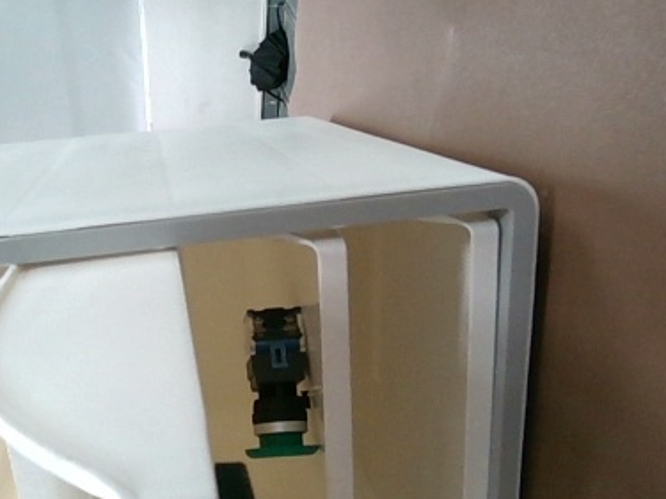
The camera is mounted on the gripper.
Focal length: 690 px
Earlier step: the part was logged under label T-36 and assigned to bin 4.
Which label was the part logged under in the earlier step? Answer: The part was logged under label T-36.
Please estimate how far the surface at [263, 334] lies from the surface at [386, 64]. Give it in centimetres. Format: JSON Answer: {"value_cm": 21.0}
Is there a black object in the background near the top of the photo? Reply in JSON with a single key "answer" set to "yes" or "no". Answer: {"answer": "yes"}
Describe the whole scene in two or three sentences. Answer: The view looks into a white and grey open-fronted unit with tan surfaces inside, where a mostly black part with a green end rests. A brownish surface fills the right side of the photo. A black, bag-like object is visible in the background near the top.
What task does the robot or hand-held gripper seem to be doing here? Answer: It seems to be reaching for a small switch-like part inside a white shelf or drawer unit, perhaps to pick it up.
